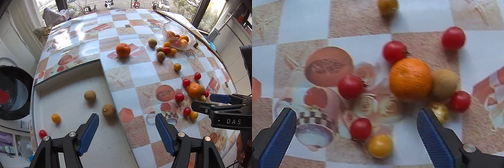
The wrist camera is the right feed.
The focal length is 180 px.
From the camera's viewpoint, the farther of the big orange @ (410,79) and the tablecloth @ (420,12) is the tablecloth.
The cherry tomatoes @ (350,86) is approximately 0.023 m in width.
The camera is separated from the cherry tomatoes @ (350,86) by 0.158 m.
